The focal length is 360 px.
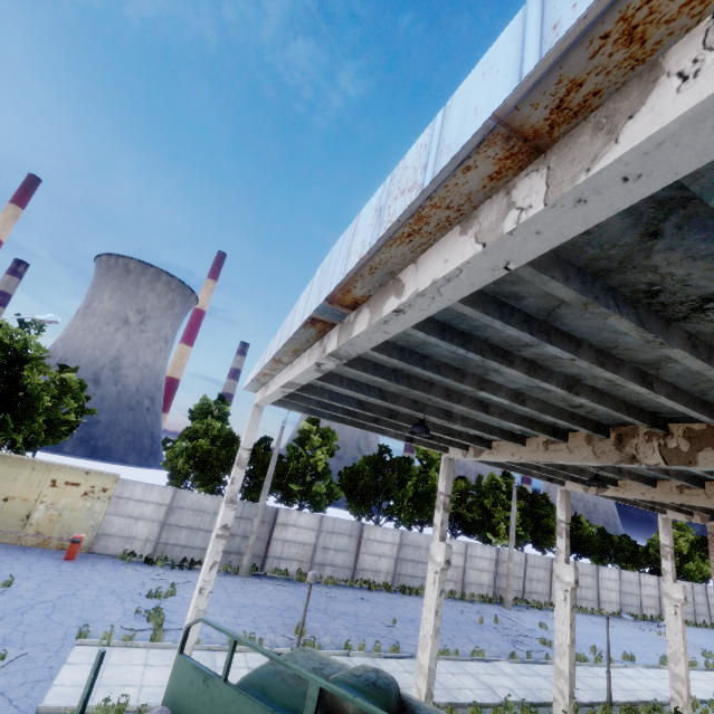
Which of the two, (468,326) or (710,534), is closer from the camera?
(468,326)

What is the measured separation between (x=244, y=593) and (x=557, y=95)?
21.3m

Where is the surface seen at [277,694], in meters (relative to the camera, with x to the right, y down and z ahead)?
(-0.89, 3.78, 4.00)

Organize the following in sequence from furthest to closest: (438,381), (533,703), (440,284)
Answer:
(533,703), (438,381), (440,284)

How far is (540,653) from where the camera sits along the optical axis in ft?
60.2

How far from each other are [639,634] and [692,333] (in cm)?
3599

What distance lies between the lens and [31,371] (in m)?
22.3

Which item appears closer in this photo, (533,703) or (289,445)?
(533,703)

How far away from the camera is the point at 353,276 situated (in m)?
3.66

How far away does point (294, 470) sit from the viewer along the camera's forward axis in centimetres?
2545

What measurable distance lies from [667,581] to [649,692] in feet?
17.2

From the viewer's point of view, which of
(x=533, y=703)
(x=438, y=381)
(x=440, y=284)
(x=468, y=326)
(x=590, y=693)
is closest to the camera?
(x=440, y=284)

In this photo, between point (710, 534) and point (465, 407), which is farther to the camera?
point (710, 534)

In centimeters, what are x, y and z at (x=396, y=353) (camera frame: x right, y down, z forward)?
(67, -6, 614)

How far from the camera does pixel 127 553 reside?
18653mm

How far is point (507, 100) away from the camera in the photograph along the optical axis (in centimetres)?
182

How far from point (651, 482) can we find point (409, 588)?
1830cm

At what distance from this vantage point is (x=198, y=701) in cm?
349

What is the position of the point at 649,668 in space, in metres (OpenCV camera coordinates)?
(16.12, 17.16, 19.69)

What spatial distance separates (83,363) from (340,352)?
89243 millimetres

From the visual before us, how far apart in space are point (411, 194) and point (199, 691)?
498 cm

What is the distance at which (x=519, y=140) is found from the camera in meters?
2.00

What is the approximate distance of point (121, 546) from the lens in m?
18.8
